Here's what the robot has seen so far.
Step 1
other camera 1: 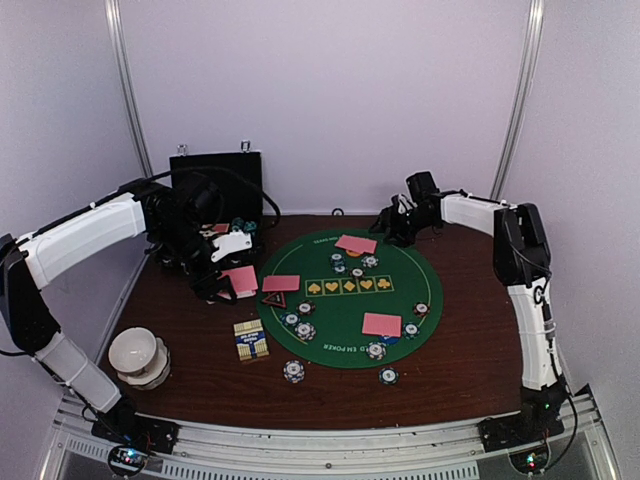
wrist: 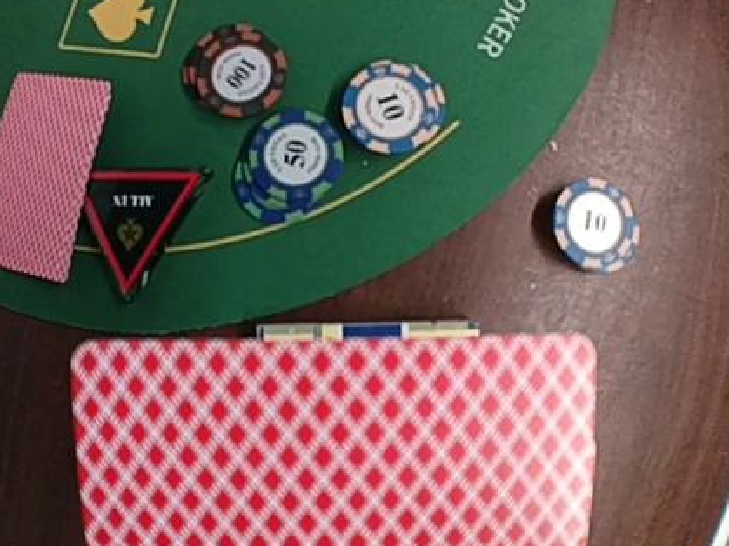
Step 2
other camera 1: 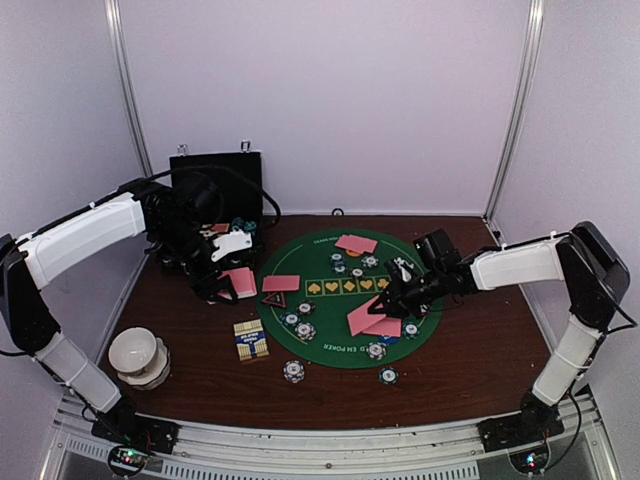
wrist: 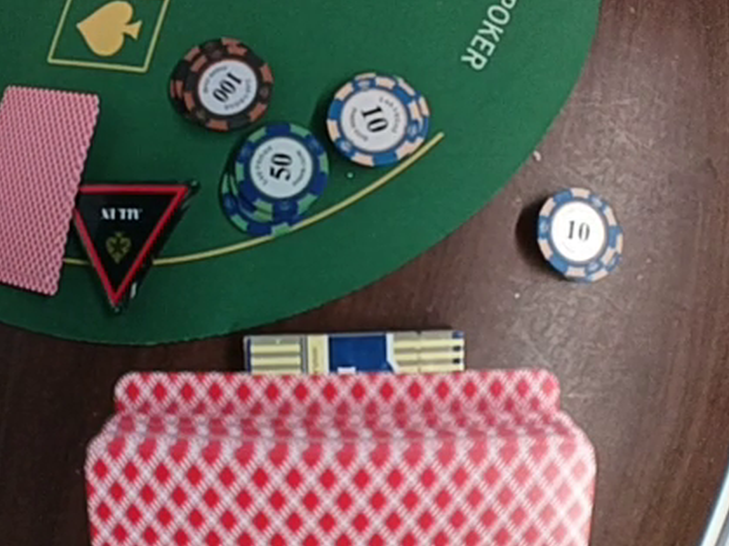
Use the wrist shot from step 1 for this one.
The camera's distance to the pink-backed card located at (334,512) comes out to 63 mm.
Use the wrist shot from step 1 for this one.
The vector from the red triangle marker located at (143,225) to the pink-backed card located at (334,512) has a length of 204 mm.
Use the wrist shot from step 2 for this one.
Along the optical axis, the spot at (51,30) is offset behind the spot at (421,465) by 187 mm.
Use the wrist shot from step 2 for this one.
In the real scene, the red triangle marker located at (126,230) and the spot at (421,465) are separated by 211 mm, point to point.
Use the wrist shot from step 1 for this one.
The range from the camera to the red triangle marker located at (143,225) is 238 mm.
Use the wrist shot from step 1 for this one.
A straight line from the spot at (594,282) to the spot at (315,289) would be 129 mm long.
